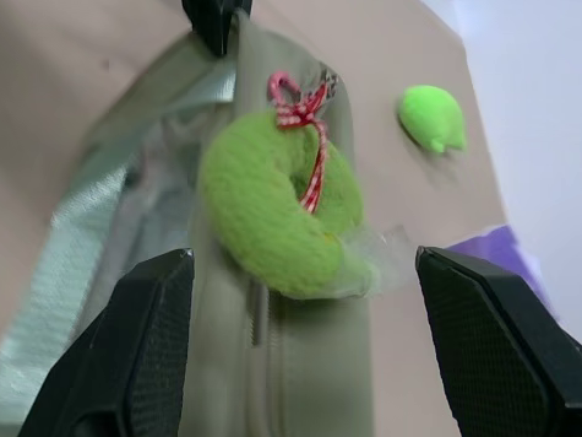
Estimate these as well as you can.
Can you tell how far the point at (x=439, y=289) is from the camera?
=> 9.2cm
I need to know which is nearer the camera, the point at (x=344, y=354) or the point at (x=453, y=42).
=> The point at (x=344, y=354)
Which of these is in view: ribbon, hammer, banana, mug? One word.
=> Ribbon
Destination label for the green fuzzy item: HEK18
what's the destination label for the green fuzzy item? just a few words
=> HEK18
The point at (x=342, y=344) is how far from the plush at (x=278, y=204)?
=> 4.5cm
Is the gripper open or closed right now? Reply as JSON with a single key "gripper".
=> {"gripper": "open"}
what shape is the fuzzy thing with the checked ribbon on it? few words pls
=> a ring, like a wreath
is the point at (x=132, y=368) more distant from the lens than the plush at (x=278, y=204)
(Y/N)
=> N
